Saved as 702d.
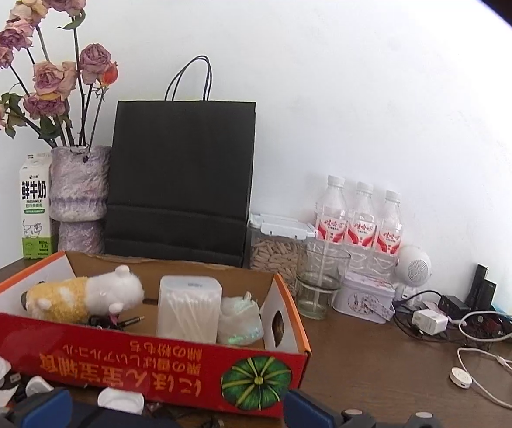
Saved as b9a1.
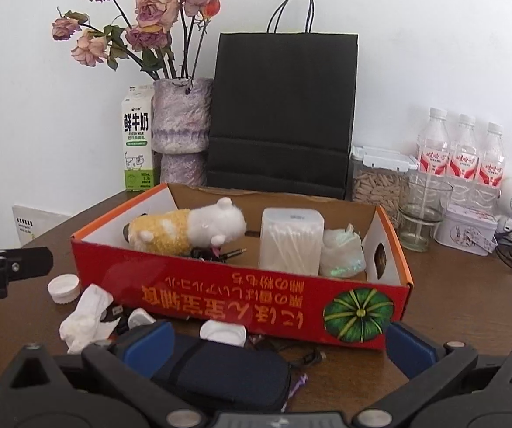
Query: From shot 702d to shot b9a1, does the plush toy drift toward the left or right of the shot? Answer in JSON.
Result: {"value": "right"}
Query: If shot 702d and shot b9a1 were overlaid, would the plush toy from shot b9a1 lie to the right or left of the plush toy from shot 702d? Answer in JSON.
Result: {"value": "right"}
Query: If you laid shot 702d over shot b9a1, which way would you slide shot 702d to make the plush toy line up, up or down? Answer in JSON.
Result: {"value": "up"}
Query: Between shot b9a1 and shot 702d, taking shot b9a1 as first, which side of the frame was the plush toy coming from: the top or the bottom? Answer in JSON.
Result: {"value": "the top"}
